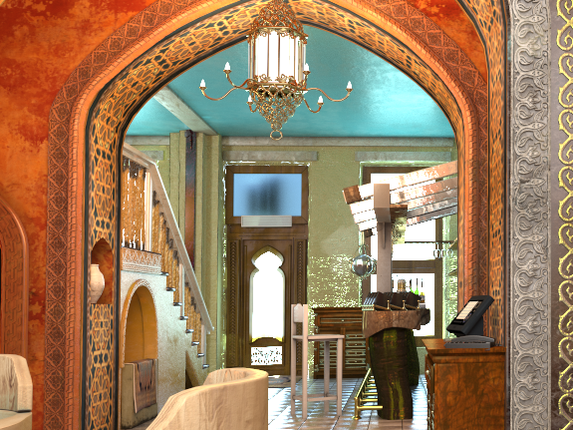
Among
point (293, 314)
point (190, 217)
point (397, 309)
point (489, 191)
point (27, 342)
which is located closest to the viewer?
point (489, 191)

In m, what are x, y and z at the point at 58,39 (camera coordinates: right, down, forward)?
(-2.06, -1.60, 8.77)

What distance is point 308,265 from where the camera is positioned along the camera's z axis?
16122 millimetres

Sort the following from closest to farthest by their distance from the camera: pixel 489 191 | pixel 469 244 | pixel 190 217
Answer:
pixel 489 191 → pixel 469 244 → pixel 190 217

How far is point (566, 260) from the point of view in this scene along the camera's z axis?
15.9 ft

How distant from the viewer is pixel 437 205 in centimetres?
1285

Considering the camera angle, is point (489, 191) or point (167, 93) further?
point (167, 93)

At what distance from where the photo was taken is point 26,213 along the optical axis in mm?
8639

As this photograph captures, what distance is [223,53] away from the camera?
1116 cm

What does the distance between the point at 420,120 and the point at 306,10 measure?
5.74m

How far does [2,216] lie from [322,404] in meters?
4.68

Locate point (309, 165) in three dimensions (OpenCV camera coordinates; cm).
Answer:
(44, -92, 1630)

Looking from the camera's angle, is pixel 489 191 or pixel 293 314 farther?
pixel 293 314

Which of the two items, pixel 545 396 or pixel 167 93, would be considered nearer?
pixel 545 396

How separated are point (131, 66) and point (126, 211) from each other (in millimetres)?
1971

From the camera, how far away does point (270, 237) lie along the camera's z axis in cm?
1640

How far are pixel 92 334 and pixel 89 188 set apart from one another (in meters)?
1.40

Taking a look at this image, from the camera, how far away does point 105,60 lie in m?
8.69

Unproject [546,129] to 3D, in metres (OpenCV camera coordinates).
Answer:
(1.50, -0.52, 4.85)

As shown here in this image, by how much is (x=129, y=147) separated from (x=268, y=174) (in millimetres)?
6620

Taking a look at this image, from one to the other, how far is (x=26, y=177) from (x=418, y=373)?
7.08 meters

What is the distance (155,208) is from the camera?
11.5m

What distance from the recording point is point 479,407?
4902mm
